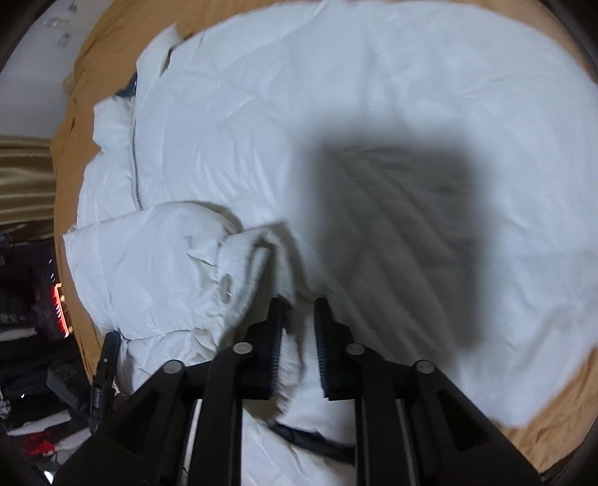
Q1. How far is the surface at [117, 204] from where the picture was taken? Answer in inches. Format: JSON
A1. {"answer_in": 8.2}

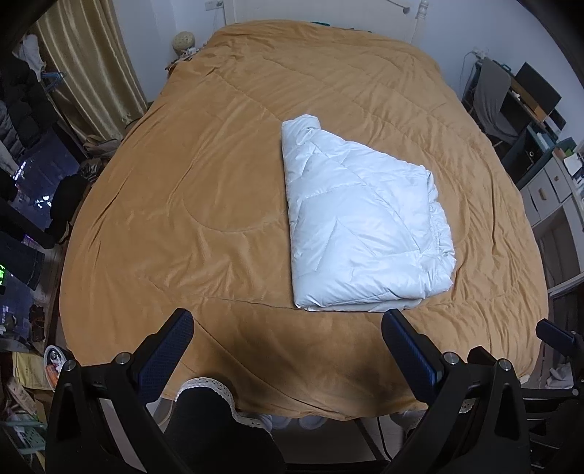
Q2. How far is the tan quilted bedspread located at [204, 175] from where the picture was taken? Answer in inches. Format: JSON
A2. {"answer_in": 19.9}

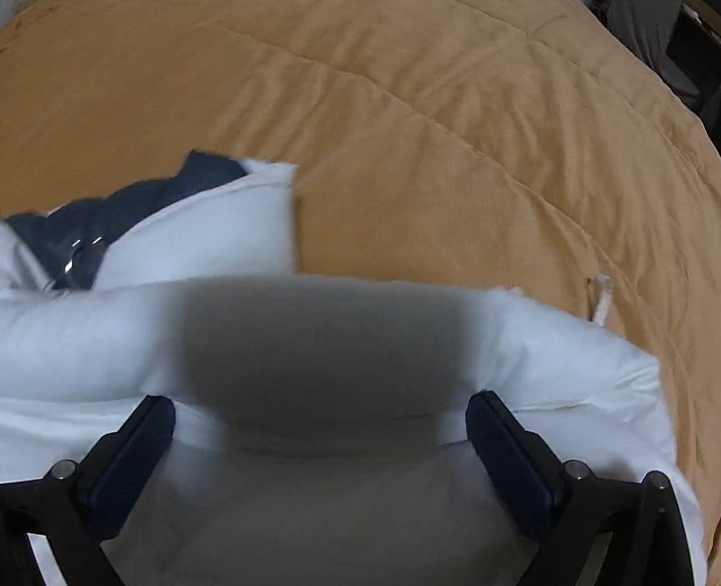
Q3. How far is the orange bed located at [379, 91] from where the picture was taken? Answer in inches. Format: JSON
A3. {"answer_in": 9.9}

